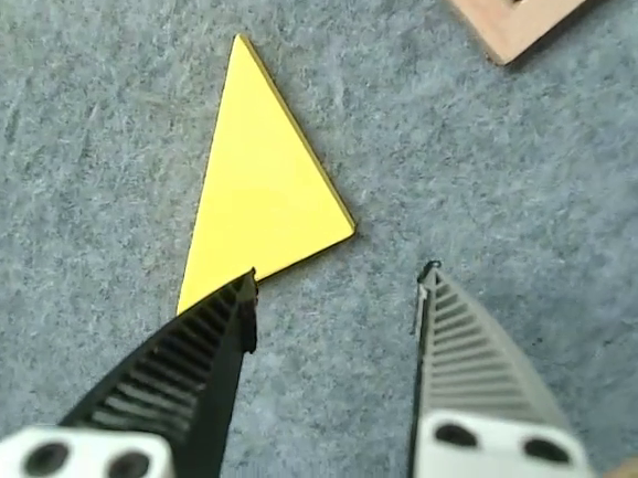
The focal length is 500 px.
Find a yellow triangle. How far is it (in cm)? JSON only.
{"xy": [270, 212], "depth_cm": 16.1}
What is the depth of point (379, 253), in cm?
16.2
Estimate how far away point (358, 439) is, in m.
0.18
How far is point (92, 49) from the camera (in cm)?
15.7
